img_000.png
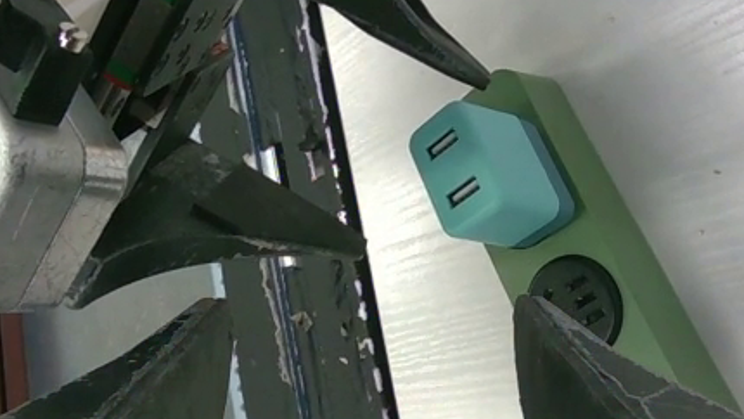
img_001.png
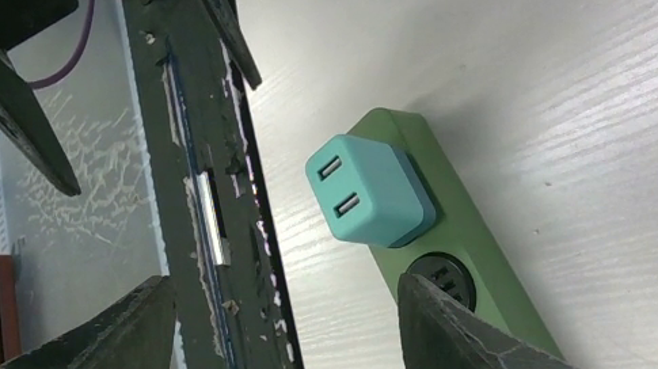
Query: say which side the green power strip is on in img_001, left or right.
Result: right
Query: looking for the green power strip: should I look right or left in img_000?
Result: right
